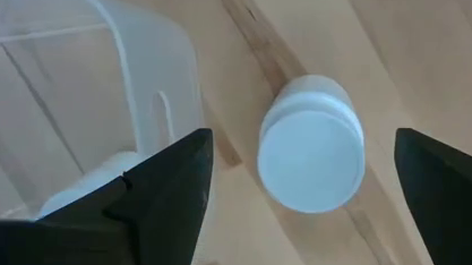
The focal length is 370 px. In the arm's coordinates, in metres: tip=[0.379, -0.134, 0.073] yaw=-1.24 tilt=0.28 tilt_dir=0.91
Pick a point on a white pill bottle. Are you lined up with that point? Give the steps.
White pill bottle: at (311, 155)
Where the gripper would land: (316, 130)
Gap right in the picture ≈ -0.001 m
Gap up in the picture ≈ -0.010 m
Picture right, in the arm's axes = (cos(yaw), sin(yaw)) = (cos(-1.24), sin(-1.24)) = (0.325, -0.946)
Picture up, in the arm's axes = (-sin(yaw), cos(yaw)) = (0.946, 0.325)
Move = gap right × picture right + gap up × picture up = -0.001 × (0.325, -0.946) + (-0.010) × (0.946, 0.325) = (-0.010, -0.002) m
New position = tip + move = (0.379, -0.134) + (-0.010, -0.002) = (0.369, -0.136) m
Length of the move = √((-0.010)² + (-0.002)²) = 0.010 m
Lined up (within 0.02 m)? 0.010 < 0.02, so yes
